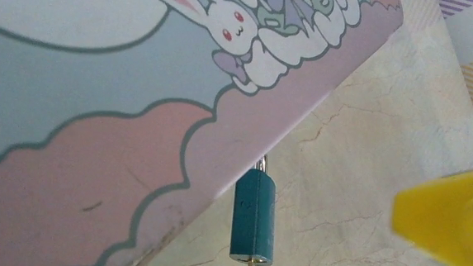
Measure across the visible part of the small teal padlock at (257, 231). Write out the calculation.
Real size ≈ 1.2 cm
Opposite edges: (231, 230), (273, 233)
Size in pixels = √((273 − 231)² + (233 − 230)²) = 42 px
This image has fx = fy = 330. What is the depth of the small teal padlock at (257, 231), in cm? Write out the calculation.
Distance = focal length × real size / size in pixels = 330 × 1.2 / 42 = 9.4 cm
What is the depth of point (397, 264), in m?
0.244
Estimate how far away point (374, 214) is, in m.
0.235
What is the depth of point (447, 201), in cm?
10.7
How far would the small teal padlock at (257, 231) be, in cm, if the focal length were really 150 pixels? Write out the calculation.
Distance = focal length × real size / size in pixels = 150 × 1.2 / 42 = 4.3 cm
